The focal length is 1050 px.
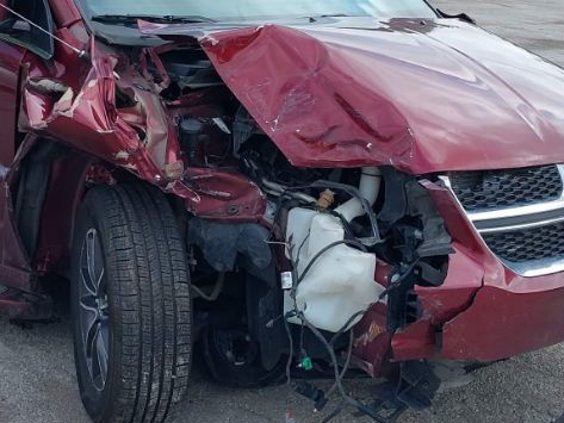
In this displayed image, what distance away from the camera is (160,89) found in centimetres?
326

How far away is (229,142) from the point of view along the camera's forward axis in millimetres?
3372

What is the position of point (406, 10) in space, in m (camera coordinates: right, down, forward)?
(0.52, -0.85, 4.43)

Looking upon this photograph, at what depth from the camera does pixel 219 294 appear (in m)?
3.47

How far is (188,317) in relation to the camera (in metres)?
3.20

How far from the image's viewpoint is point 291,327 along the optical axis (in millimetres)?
3211

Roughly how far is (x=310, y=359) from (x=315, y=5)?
154 centimetres

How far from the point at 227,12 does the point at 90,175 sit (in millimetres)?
817

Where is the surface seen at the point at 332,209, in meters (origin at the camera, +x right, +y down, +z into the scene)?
(0.15, -0.01, 3.10)

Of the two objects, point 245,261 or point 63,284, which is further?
point 63,284

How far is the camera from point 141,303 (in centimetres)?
313

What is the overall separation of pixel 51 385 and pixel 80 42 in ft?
4.07

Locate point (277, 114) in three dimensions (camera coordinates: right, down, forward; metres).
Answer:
(-0.01, -0.29, 3.10)

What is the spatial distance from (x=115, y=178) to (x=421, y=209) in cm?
99

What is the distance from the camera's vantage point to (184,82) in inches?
129

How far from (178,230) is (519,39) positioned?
12.6 meters

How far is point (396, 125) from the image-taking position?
298 centimetres

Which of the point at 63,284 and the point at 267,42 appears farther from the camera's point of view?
the point at 63,284

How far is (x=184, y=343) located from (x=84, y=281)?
1.47ft

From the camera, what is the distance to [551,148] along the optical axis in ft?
10.5
